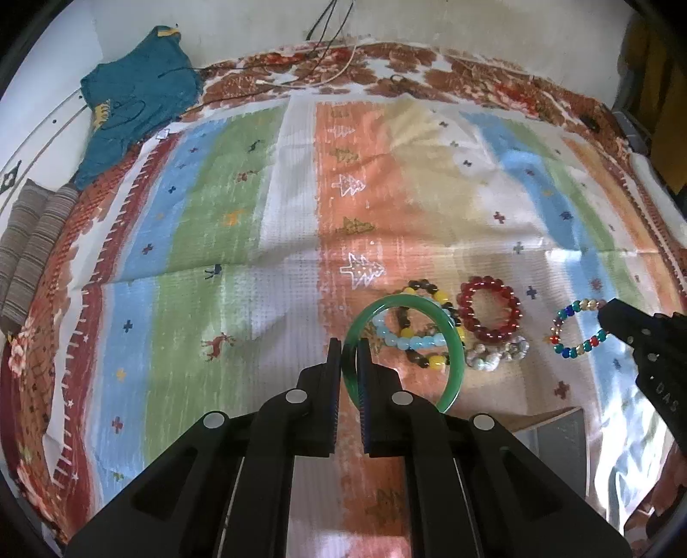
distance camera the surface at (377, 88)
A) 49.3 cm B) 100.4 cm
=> A
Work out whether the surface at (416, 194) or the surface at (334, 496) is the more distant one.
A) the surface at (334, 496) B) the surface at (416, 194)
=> B
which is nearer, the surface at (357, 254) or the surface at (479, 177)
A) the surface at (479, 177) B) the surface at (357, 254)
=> B
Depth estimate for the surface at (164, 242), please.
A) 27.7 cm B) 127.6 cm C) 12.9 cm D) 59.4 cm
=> A
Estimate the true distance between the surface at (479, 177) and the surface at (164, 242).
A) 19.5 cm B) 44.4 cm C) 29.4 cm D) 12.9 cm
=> B
